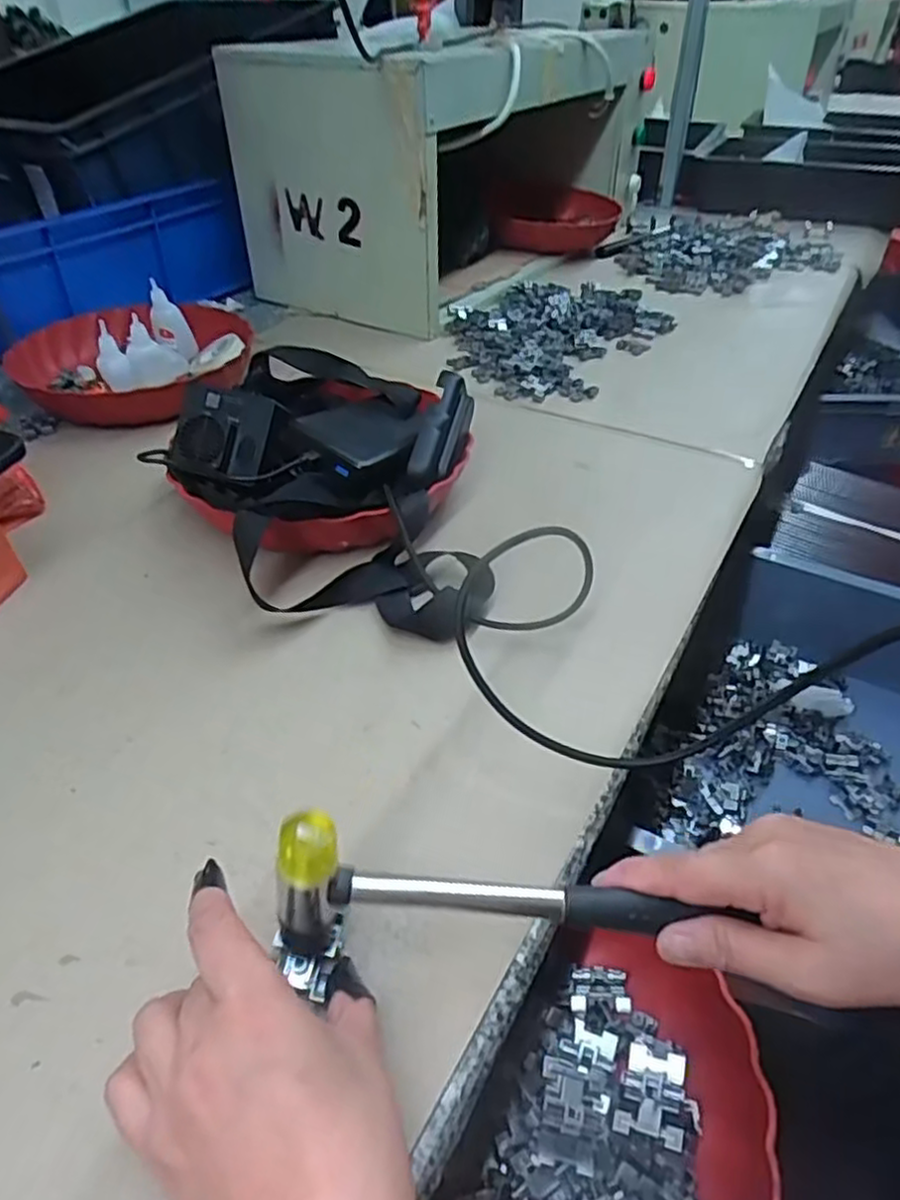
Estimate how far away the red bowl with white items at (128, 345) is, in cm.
76.8
